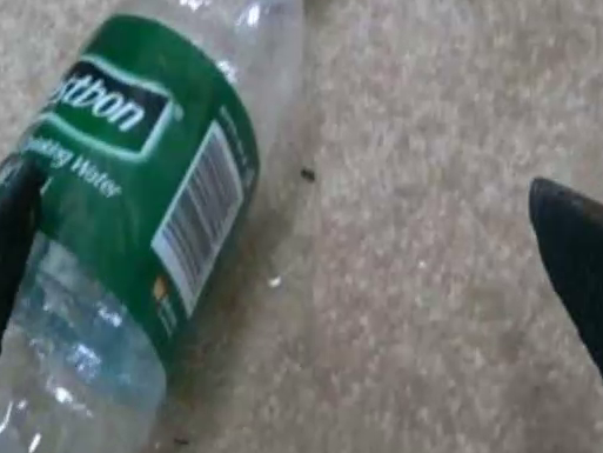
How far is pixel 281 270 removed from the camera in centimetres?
18.4

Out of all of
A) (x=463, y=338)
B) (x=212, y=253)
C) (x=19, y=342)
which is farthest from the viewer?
(x=463, y=338)

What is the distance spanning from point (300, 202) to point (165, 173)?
0.068 m

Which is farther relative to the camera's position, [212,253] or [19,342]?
[212,253]

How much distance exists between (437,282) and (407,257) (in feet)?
0.037

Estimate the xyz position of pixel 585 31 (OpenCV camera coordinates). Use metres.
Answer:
(0.111, -0.058, 0.234)

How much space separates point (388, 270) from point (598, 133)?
90 mm

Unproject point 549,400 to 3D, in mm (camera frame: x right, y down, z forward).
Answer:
(71, 37, 172)

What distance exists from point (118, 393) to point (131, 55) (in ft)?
0.209

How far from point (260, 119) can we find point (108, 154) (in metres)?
0.049

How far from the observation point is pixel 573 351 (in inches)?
7.05

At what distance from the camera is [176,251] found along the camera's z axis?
0.135 meters

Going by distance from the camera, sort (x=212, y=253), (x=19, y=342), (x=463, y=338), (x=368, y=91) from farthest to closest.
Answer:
1. (x=368, y=91)
2. (x=463, y=338)
3. (x=212, y=253)
4. (x=19, y=342)

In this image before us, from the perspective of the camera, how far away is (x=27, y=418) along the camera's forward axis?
0.124 meters

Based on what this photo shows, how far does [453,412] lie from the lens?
0.169 m

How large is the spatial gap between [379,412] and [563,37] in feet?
0.460

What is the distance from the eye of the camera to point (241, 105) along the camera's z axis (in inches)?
6.11

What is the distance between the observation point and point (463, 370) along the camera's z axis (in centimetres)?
17.5

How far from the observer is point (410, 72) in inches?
8.68

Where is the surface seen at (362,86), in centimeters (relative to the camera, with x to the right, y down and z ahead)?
(2.2, -3.9, 21.6)

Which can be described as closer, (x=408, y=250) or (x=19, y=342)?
(x=19, y=342)

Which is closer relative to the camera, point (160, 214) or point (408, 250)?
point (160, 214)

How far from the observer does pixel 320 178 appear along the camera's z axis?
199 millimetres
